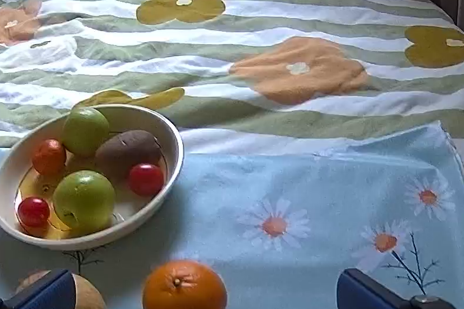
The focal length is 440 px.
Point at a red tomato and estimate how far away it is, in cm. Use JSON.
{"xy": [146, 178], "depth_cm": 39.7}
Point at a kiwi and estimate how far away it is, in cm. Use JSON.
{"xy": [137, 146], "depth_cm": 41.7}
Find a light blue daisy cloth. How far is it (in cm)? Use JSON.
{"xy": [389, 207], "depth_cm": 37.5}
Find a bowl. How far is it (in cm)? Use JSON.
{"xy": [124, 117], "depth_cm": 48.1}
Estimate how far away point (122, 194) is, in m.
0.416
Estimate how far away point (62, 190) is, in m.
0.362
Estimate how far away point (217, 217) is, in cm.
39.3
